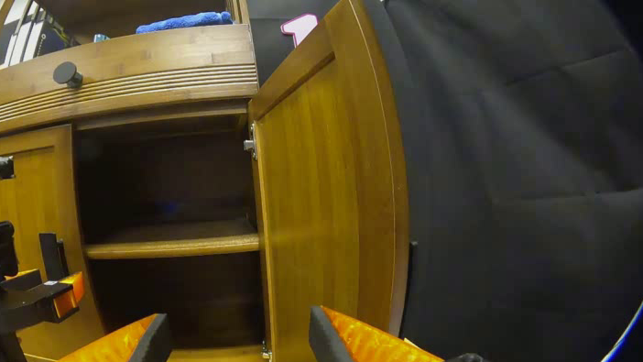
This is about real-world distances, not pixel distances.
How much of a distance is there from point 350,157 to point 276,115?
0.147 meters

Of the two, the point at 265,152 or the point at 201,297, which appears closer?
the point at 265,152

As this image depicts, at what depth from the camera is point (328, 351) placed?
10.7cm

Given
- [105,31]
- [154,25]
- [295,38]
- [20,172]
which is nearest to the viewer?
[20,172]

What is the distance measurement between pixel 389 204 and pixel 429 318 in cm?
105.5

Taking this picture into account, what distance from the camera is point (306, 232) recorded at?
26.1 centimetres

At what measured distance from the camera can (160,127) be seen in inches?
16.11

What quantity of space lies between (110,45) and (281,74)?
11.35 inches

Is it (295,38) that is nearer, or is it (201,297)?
(201,297)

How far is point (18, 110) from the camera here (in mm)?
239

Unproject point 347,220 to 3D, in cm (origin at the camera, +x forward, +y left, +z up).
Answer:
(19.7, -1.8, -2.9)

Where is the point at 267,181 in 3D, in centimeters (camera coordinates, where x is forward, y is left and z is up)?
(35.6, 6.7, -0.1)

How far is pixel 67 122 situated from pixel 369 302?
0.431m

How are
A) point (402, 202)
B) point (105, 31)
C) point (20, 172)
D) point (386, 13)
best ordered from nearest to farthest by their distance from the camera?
point (402, 202) < point (20, 172) < point (105, 31) < point (386, 13)

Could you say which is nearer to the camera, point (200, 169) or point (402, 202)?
point (402, 202)

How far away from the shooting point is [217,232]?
1.541 feet

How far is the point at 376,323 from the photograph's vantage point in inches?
6.29

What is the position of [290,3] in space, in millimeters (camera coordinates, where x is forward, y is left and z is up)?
(884, 52, 727)

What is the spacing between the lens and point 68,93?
0.909 ft

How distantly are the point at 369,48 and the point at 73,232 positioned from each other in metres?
0.415

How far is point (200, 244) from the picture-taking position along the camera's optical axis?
37.9cm

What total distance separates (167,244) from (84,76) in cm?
31.2

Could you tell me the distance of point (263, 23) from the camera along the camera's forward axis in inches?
32.46
